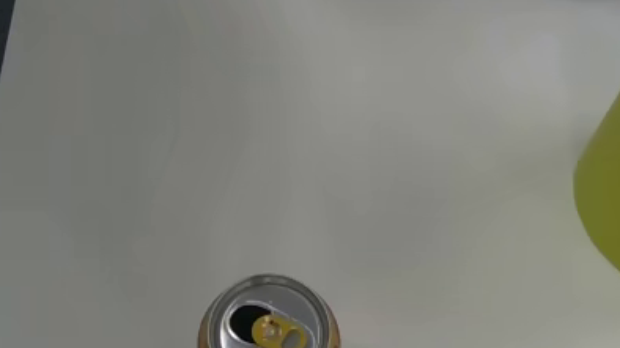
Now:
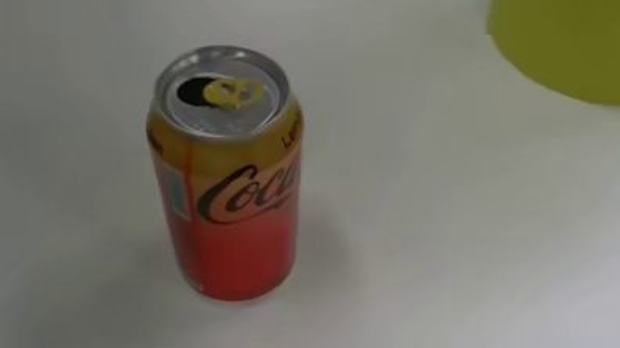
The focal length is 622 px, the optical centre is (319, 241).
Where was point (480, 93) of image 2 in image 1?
[547, 258]
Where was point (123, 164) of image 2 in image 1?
[190, 274]
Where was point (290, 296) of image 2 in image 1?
out of view
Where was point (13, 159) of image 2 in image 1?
[96, 249]
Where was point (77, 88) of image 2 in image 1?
[166, 180]
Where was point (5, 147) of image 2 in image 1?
[92, 233]
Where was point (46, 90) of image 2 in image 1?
[138, 176]
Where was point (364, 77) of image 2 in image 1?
[436, 217]
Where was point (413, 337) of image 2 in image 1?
out of view
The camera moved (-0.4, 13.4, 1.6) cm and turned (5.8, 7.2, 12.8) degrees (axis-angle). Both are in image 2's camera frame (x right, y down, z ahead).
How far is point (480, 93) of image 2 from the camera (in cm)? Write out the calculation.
Match in image 1: (547, 258)
Lens distortion: small
Without the rotation = (547, 258) rotated by (-5.8, -7.2, -12.8) degrees = (468, 278)
Shift in y = 278 - 93 = 185 px
Pixels from centre = 278 - 241 = 37 px
Depth = (focal length × move down - pixels from centre × move ahead) / shift = (622 × 13.4 - 37 × 1.6) / 185 = (8334.8 - 59.2) / 185 = 8275.6 / 185 = 44.7 cm
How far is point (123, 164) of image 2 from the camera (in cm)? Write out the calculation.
Match in image 1: (190, 274)
Lens distortion: small
Without the rotation = (190, 274) rotated by (-5.8, -7.2, -12.8) degrees = (123, 378)
Shift in y = 378 - 164 = 214 px
Pixels from centre = 378 - 241 = 137 px
Depth = (focal length × move down - pixels from centre × move ahead) / shift = (622 × 13.4 - 137 × 1.6) / 214 = (8334.8 - 219.2) / 214 = 8115.6 / 214 = 37.9 cm
